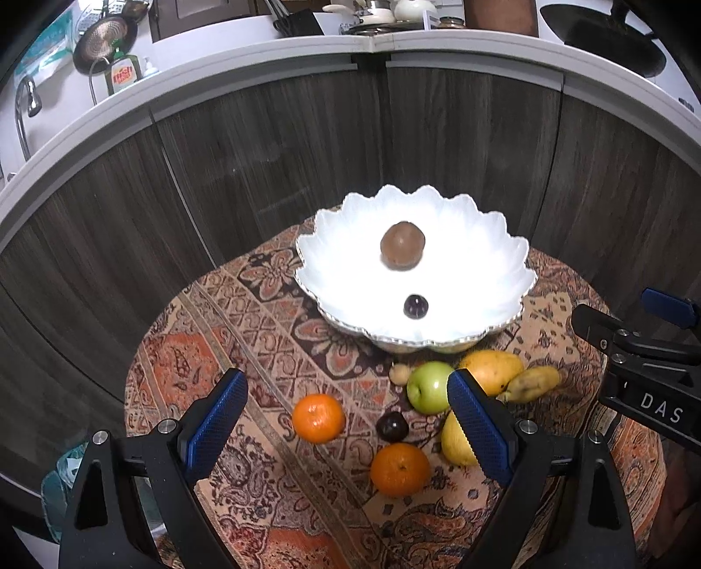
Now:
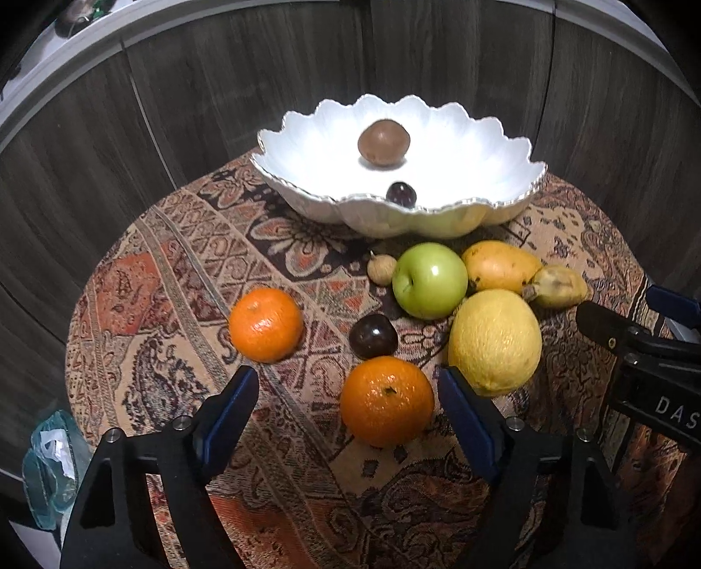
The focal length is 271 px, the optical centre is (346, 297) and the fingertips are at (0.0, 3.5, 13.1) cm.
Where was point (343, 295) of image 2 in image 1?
[371, 393]
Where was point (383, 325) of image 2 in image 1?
[399, 420]
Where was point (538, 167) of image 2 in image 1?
[530, 276]
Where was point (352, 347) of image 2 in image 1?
[377, 432]
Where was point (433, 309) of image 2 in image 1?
[433, 409]
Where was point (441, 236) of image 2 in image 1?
[445, 352]
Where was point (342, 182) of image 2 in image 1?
[367, 291]
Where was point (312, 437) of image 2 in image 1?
[351, 490]
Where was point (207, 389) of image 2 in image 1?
[275, 459]
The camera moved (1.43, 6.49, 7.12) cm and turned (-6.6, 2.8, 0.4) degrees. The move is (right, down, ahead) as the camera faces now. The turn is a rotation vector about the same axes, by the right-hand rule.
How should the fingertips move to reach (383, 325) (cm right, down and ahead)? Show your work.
Match in image 1: (399, 420)
Lens distortion: too large to triangulate
Estimated depth ~ 15.3 cm
Right of the camera = (x - centre x) * depth / focal length = (383 - 346) * 15.3 / 271 = 2.1 cm
Down from the camera = (y - centre y) * depth / focal length = (325 - 297) * 15.3 / 271 = 1.6 cm
Offset = (right, down, depth) - fingertips = (2.1, 1.6, 15.3) - (0.0, 3.5, 13.1) = (2.1, -1.9, 2.2) cm
Is that point where the fingertips would close? no
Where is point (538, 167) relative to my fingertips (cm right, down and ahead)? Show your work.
Match in image 1: (530, 276)
Lens distortion: too large to triangulate
Estimated depth ~ 17.7 cm
Right of the camera ~ 17.2 cm
Down from the camera ~ -11.7 cm
Offset = (right, down, depth) - fingertips = (17.2, -11.7, 17.7) - (0.0, 3.5, 13.1) = (17.2, -15.2, 4.6) cm
Is that point where the fingertips would close? no
